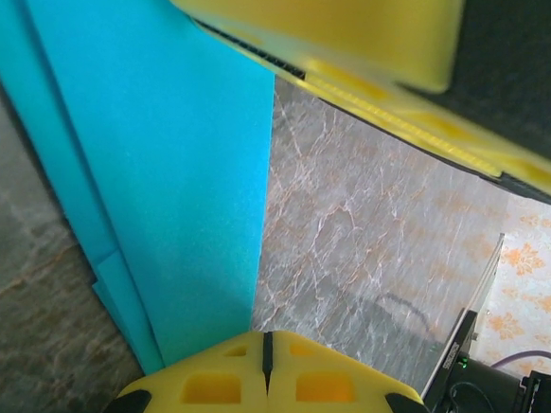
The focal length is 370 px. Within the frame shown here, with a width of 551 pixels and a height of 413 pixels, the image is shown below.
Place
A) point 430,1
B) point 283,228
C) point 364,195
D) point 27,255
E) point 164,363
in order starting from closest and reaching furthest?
point 430,1, point 27,255, point 164,363, point 283,228, point 364,195

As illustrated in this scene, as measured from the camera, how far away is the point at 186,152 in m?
0.063

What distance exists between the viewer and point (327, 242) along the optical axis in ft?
0.382

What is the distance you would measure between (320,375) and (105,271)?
0.144ft

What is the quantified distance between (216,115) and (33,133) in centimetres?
2.9

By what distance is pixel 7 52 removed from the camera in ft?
0.135

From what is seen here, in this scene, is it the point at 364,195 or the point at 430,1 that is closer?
the point at 430,1

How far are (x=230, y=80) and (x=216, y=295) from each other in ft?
0.138

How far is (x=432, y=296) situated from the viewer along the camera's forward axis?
0.268 meters

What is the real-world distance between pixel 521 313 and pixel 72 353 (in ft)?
2.560

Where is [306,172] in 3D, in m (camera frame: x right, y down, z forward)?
(0.008, -0.009, 0.098)

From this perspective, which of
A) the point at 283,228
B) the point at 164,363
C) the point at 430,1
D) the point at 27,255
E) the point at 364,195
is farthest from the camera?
the point at 364,195

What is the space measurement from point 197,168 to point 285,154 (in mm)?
29

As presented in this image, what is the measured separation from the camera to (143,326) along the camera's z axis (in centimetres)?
6.4

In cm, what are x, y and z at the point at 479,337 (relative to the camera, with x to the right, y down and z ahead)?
(38.0, 24.4, 69.9)

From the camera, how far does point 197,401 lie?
70 millimetres

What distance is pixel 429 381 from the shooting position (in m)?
0.354

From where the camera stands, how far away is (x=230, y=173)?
0.072 metres

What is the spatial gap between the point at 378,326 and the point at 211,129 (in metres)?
0.148

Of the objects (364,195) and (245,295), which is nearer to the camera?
(245,295)

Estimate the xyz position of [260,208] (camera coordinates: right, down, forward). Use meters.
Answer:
(-0.003, 0.001, 0.082)

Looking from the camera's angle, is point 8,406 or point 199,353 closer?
point 8,406

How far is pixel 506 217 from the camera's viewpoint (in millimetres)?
617
